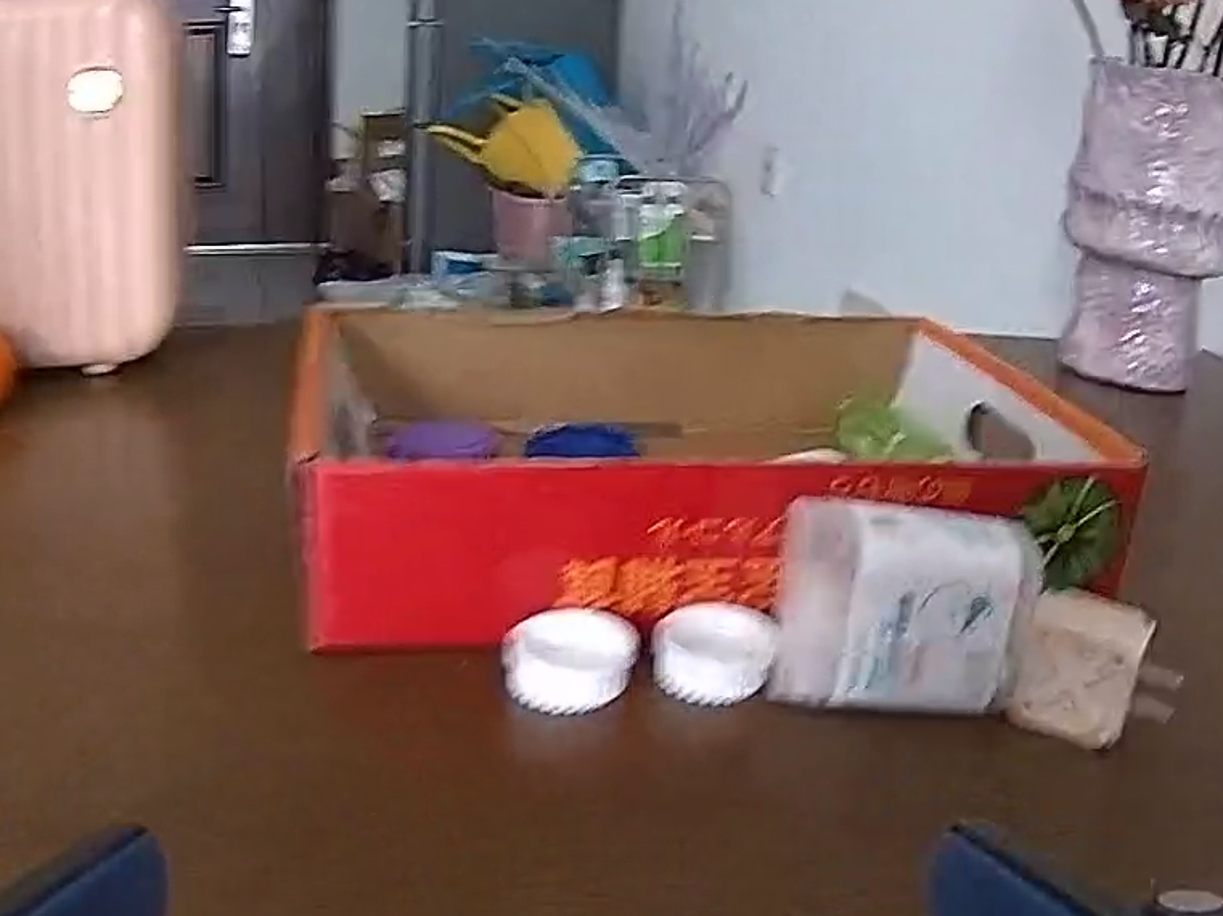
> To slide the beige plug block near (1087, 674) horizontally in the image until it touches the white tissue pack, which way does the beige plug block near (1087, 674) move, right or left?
left
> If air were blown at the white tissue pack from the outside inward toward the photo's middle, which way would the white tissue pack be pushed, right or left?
left
